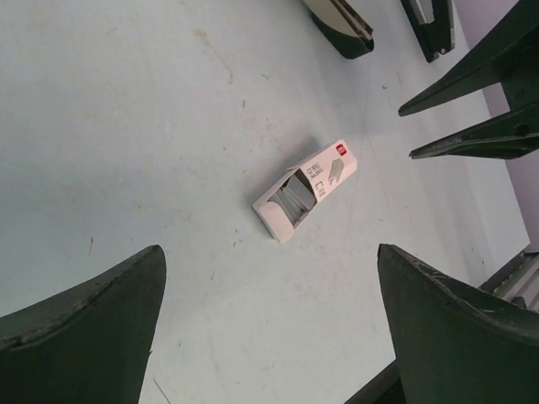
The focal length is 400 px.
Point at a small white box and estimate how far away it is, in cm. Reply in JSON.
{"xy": [312, 179], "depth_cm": 27.6}
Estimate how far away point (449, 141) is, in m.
0.28
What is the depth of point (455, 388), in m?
0.09
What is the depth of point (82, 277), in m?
0.18
